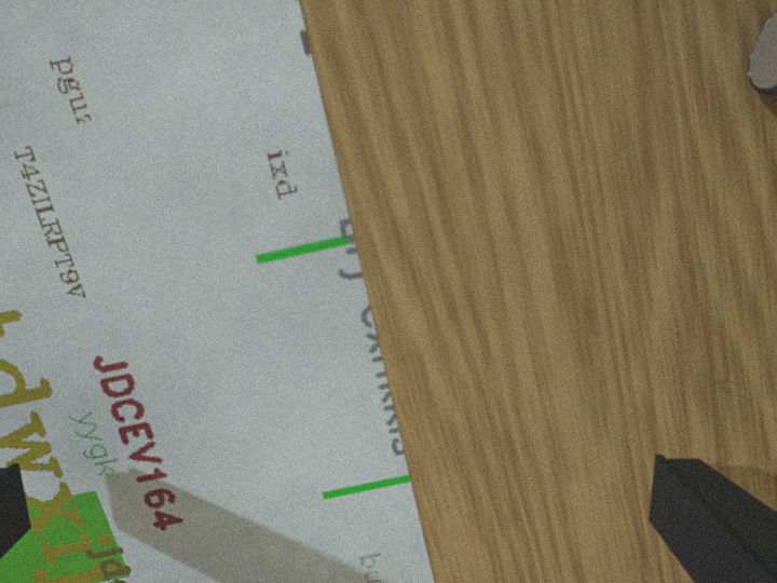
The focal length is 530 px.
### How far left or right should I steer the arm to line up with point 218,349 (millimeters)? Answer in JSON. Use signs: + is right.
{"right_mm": -22}

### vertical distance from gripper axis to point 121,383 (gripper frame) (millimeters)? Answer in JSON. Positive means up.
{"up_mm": 15}

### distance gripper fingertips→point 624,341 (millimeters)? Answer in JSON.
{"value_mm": 58}

